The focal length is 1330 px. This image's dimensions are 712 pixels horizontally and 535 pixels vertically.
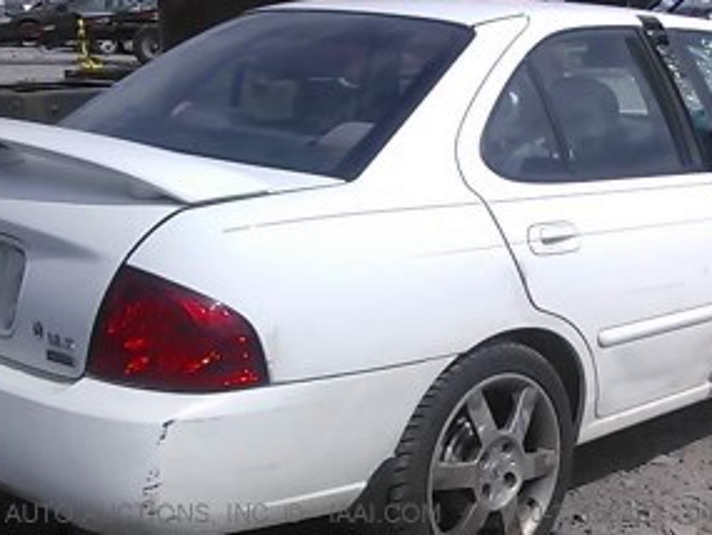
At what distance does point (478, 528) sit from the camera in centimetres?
350

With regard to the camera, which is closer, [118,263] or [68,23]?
[118,263]

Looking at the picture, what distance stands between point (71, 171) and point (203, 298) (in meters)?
0.61

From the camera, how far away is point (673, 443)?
467 cm

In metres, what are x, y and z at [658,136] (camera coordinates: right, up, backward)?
(0.94, 0.41, -4.06)

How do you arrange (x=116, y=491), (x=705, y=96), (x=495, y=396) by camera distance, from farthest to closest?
(x=705, y=96) > (x=495, y=396) > (x=116, y=491)

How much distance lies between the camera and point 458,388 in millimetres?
3321

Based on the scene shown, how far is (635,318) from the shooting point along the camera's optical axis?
148 inches

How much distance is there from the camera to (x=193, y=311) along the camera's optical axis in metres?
2.96

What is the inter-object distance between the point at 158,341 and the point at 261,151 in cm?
75

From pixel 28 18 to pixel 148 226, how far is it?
3369 cm

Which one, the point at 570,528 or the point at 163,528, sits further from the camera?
the point at 570,528

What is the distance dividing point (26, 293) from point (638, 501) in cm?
203

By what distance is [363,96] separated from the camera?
11.9ft

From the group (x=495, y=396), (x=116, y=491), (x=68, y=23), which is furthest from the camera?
(x=68, y=23)

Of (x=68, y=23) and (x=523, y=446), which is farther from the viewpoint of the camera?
(x=68, y=23)

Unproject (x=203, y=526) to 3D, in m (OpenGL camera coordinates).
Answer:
(-0.34, -0.58, -3.06)

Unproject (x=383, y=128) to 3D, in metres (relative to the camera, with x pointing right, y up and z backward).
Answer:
(0.07, 0.36, -3.45)

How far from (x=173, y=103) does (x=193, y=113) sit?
4.9 inches

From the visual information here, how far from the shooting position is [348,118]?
3.56 metres

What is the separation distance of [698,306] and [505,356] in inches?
33.0

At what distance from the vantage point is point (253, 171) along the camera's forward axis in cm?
334

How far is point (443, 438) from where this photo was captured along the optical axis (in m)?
3.36
